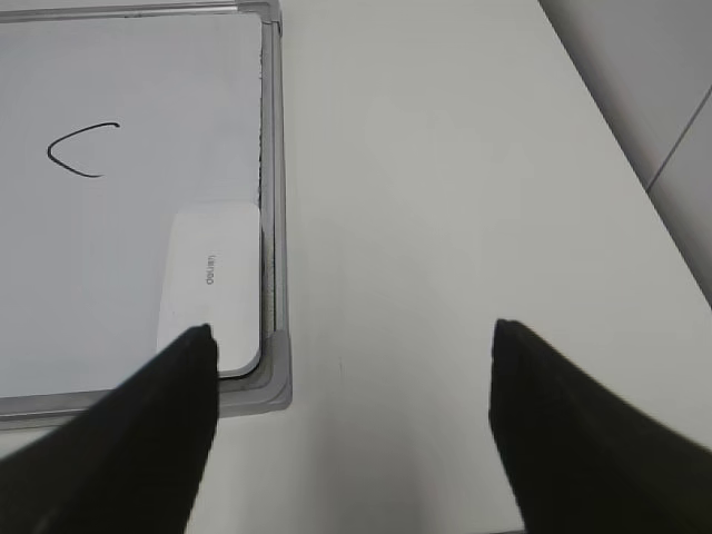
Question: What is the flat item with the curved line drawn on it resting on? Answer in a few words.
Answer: On a white table

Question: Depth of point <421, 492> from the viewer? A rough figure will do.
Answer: 31 cm

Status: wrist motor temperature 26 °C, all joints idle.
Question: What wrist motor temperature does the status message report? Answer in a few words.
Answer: 26 °C

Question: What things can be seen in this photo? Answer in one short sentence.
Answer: There is a grey-framed whiteboard with a dark curved mark, a white rounded rectangular object, a white table and two dark gripper fingers.

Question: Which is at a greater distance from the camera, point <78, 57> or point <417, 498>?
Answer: point <78, 57>

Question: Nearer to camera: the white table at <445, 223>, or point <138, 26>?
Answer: the white table at <445, 223>

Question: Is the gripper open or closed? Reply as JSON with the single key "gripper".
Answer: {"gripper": "open"}

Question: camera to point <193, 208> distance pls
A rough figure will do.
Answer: 39 cm

